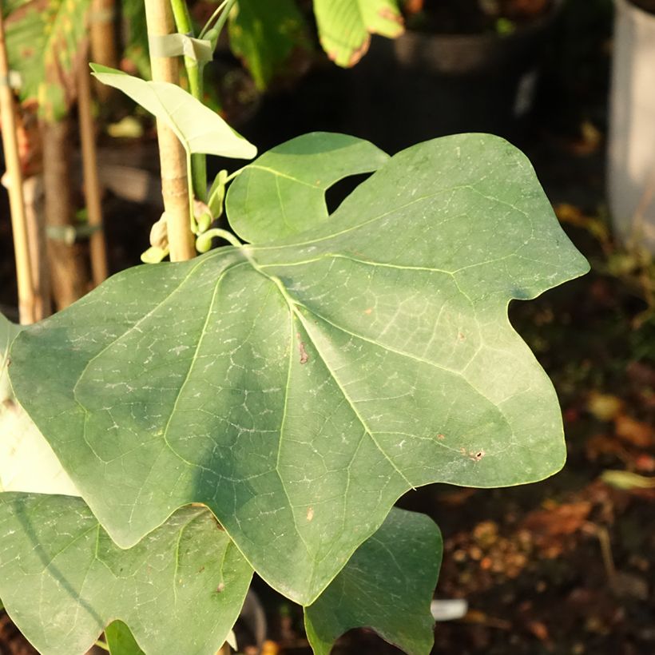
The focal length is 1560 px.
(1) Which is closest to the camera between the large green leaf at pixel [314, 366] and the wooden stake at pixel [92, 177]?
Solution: The large green leaf.
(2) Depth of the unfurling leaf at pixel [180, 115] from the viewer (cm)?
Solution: 53.3 cm.
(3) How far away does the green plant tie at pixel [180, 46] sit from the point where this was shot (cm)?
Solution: 54.5 cm.
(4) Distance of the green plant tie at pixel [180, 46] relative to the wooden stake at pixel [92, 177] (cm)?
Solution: 43.8 cm.
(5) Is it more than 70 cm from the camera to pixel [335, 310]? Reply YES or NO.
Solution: NO.
